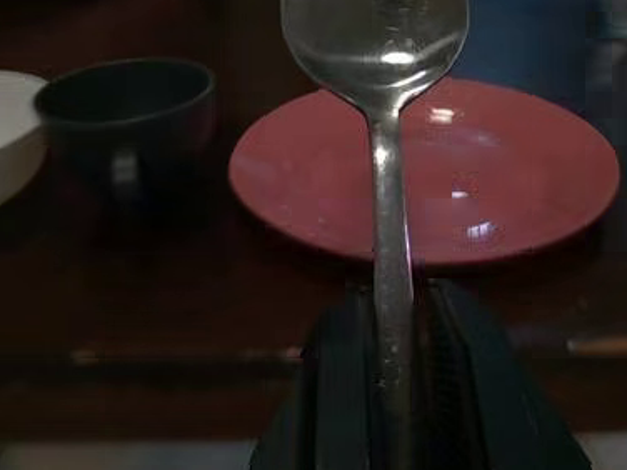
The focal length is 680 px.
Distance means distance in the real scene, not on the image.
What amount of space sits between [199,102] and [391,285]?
0.235 m

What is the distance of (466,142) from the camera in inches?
15.34

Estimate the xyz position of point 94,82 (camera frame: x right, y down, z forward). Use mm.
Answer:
(-121, -84, 372)

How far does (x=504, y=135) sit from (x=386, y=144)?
27.6 centimetres

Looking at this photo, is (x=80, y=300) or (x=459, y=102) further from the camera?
(x=459, y=102)

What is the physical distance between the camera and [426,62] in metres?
0.138

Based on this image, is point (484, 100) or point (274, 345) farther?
point (484, 100)

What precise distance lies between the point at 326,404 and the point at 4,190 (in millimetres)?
319

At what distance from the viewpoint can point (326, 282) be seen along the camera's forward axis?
29.0 centimetres

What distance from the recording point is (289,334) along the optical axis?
265 millimetres

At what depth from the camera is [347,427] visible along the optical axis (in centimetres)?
7.4

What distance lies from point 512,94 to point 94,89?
24.8cm

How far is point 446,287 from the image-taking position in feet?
0.324

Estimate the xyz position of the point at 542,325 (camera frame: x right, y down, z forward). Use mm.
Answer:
(90, 36, 264)

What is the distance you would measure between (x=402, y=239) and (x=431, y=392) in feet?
0.103

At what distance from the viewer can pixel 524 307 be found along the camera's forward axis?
273 mm

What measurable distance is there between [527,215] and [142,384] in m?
0.185

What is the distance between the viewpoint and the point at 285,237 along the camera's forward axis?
0.318m

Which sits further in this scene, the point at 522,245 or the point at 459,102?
the point at 459,102

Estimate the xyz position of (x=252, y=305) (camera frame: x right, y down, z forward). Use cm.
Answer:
(-2.5, 2.9, 28.1)

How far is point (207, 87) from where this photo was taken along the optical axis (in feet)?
1.146
